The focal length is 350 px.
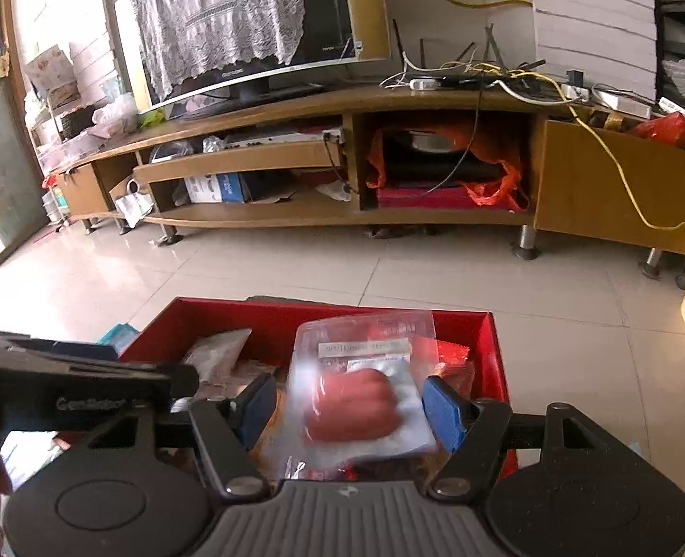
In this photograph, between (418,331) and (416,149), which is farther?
(416,149)

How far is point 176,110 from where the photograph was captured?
1198 mm

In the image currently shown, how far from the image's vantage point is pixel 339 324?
0.232m

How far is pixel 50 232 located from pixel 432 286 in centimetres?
234.5

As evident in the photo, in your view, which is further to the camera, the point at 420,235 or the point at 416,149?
the point at 420,235

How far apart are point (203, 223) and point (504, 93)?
0.831 metres

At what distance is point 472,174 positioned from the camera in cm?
71.1

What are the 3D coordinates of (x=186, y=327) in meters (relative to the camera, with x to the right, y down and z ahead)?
(-0.149, 0.045, 0.313)

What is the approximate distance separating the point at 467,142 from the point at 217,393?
2.283ft

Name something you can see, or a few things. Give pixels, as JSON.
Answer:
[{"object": "sausage pack", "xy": [359, 410]}]

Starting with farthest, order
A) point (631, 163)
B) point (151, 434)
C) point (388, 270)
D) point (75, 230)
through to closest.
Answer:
point (75, 230) → point (388, 270) → point (631, 163) → point (151, 434)

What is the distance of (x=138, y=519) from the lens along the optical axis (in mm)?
40

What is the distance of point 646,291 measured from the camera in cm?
62.3

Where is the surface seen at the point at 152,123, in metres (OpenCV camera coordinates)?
(-0.808, -0.676, 1.253)

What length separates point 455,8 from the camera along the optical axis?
0.741m

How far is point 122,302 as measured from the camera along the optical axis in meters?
0.905

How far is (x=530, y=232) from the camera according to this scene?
75.0 centimetres

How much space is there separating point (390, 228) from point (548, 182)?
43.4cm
